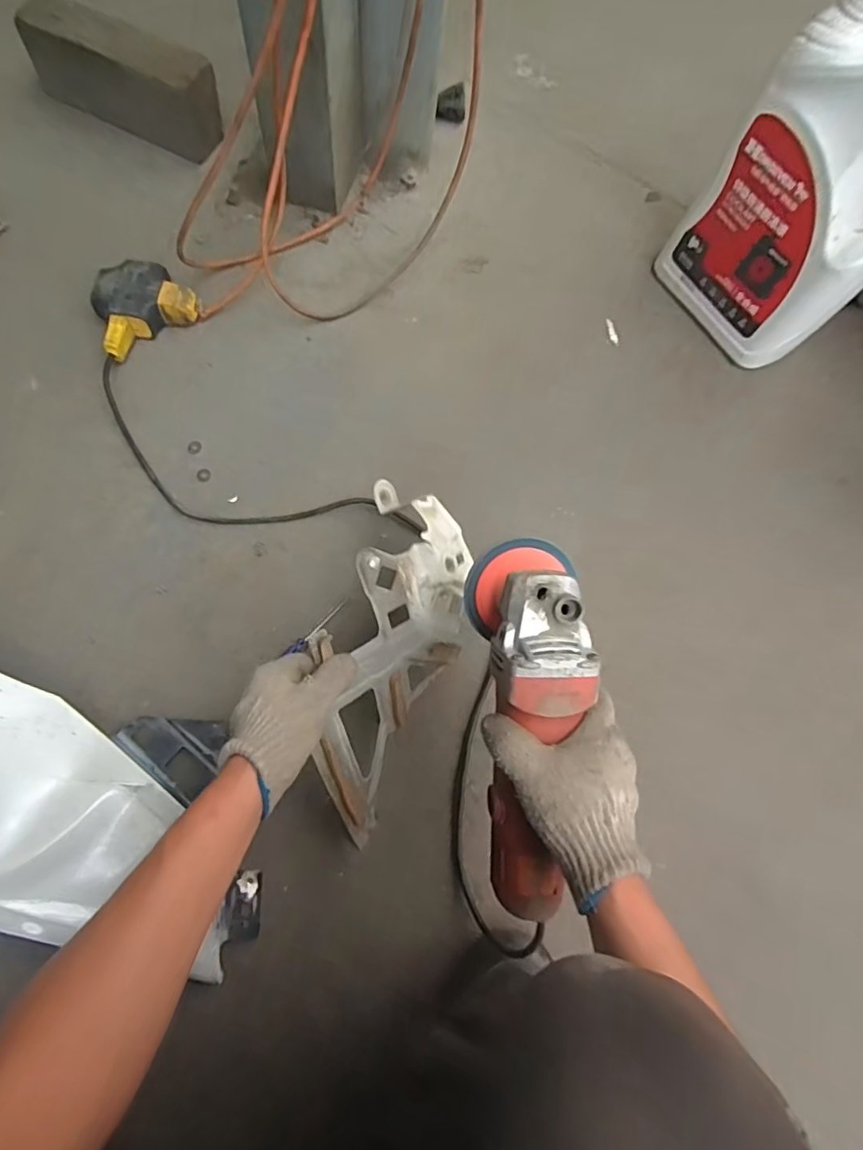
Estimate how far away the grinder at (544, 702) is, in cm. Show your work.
Endpoints: (513, 539), (549, 918)
Real size ≈ 28.6 cm
Size in the image = √((549 - 513)² + (918 - 539)²) = 381 px
Focal length ≈ 540 px
Depth = focal length · real size / size in the image = 540 · 28.6 / 381 = 40.5 cm
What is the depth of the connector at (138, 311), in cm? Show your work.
Endpoints: (103, 350), (198, 298)
Real size ≈ 14.0 cm
Size in the image = √((198 - 103)² + (350 - 298)²) = 108 px
Depth = focal length · real size / size in the image = 540 · 14.0 / 108 = 70.0 cm
